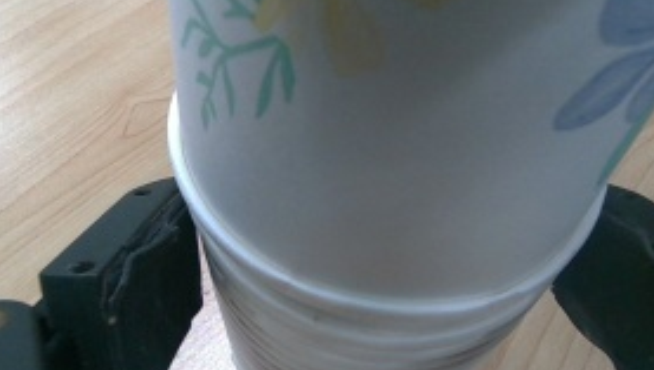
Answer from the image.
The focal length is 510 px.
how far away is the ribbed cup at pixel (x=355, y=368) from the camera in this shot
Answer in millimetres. 80 millimetres
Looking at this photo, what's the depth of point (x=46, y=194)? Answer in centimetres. 20.2 centimetres
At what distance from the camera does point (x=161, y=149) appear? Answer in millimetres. 218 millimetres
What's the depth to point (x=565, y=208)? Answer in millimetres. 63 millimetres
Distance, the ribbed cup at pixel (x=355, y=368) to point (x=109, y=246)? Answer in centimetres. 4.2 centimetres
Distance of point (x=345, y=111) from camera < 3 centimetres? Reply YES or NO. NO
